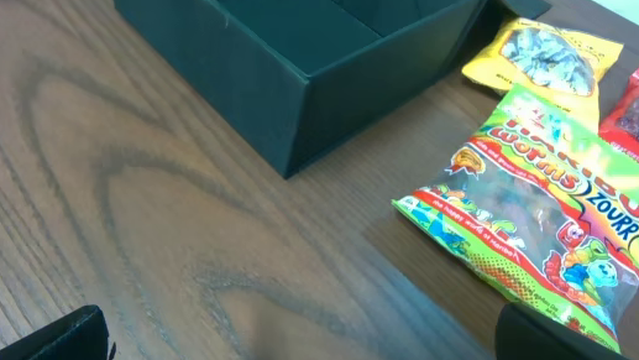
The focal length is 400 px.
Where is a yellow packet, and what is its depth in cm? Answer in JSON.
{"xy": [548, 57], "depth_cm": 33.4}
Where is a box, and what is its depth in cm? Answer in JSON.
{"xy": [305, 47], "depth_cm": 33.0}
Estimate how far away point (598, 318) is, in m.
0.206
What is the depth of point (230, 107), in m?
0.258
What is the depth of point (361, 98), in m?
0.249
